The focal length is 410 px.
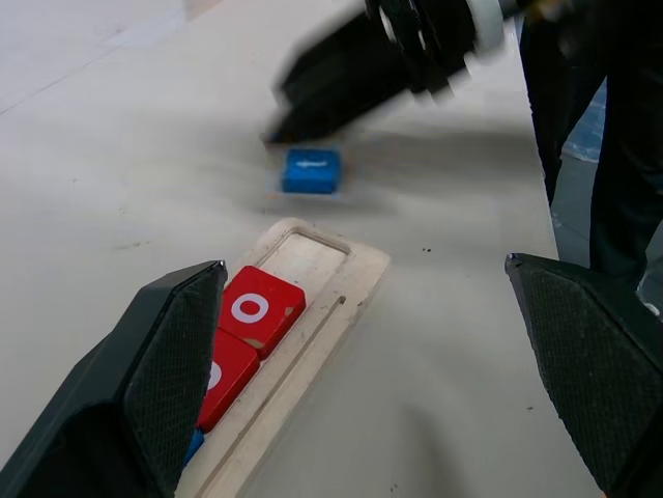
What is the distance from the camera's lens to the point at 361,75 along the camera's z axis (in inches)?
7.73

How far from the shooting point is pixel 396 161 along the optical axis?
0.802ft

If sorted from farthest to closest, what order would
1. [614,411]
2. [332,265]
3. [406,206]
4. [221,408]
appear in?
[406,206] > [332,265] > [221,408] > [614,411]

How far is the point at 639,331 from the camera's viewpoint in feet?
0.21

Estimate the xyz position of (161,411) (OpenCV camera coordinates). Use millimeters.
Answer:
(-28, 27, 66)

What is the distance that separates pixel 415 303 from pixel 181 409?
0.11 metres

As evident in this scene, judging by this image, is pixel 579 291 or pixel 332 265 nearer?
pixel 579 291

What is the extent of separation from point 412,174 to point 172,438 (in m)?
0.20

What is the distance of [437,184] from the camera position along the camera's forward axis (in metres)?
0.23

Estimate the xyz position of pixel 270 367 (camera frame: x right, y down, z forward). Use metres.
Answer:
(-0.022, 0.042, 0.145)

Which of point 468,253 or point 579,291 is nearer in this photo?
point 579,291

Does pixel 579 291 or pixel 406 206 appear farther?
pixel 406 206

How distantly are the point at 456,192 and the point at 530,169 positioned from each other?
56 millimetres

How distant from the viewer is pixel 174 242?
197 mm

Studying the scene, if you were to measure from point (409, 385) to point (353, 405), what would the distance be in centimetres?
2.1

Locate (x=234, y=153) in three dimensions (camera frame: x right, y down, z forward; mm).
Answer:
(-60, -59, 251)

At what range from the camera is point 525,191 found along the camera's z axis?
22.8 centimetres

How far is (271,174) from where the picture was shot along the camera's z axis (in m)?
0.23

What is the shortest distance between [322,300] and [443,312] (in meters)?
0.05

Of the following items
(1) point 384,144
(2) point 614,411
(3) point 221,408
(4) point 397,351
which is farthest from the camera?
(1) point 384,144

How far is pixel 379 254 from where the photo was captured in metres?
0.19

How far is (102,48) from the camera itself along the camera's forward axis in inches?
15.59

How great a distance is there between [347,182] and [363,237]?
0.04m
